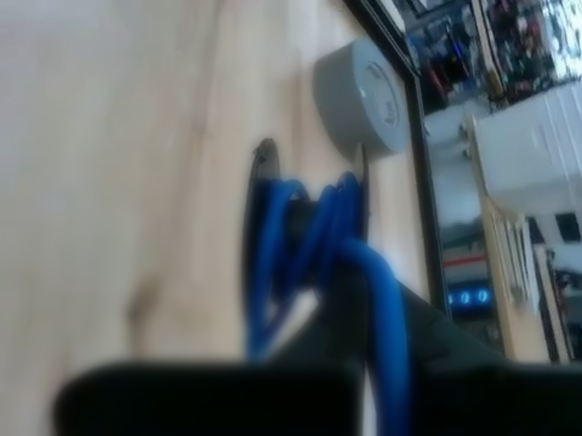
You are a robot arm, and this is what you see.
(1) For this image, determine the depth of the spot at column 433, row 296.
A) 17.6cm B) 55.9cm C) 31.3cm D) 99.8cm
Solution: B)
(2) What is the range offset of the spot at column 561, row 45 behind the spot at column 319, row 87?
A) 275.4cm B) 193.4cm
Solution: A)
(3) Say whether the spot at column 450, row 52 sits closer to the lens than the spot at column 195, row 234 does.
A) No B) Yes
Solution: A)
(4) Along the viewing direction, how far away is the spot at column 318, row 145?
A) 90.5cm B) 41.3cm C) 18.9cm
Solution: B)
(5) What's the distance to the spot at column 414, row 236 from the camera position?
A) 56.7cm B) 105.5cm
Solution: A)
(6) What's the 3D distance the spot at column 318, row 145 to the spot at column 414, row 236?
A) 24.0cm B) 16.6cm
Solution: A)
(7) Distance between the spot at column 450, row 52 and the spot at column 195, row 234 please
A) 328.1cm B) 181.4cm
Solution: A)
